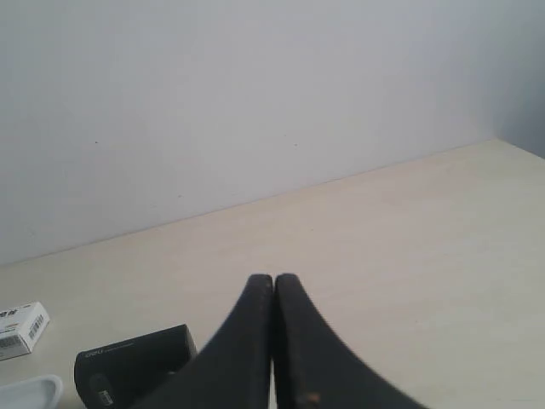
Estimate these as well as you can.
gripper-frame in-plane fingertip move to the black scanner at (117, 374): Left: 12.5 cm, down: 19.0 cm.
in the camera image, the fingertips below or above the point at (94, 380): Above.
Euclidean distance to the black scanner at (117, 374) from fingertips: 28.6 cm.
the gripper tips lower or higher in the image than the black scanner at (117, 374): Higher.
